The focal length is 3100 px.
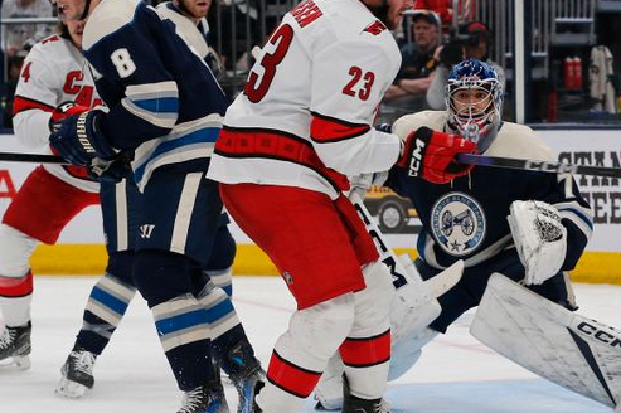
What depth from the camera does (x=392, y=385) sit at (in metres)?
8.54

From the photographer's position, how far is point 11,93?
16.2 meters

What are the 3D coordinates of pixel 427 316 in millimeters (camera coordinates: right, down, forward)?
(285, 268, 7546)

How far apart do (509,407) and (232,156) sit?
1850 millimetres

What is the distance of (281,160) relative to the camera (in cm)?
617

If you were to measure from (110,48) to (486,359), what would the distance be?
3.20m

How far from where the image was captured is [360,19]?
6.09 meters

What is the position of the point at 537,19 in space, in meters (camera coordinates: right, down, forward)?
(1.19, -0.98, 16.25)

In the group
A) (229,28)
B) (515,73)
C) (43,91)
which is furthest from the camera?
(229,28)

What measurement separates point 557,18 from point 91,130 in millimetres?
9598

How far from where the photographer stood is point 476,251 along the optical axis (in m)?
7.75

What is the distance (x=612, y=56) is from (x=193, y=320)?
9869mm

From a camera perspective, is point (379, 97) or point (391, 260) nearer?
point (379, 97)

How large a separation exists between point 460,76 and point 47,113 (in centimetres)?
165

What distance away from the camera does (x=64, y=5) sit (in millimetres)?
7125

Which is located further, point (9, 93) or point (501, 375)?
point (9, 93)

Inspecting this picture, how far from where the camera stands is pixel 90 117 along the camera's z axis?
6766 mm

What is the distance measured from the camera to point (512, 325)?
7.46 metres

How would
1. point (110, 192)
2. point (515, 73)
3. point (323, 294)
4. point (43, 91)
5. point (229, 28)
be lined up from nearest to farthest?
point (323, 294) → point (110, 192) → point (43, 91) → point (515, 73) → point (229, 28)

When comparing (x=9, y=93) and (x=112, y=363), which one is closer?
(x=112, y=363)

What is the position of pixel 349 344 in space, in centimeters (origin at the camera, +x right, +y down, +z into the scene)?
(8, 29, 643)

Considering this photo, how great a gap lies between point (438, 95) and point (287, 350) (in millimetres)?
8983

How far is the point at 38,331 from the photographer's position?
1106 cm
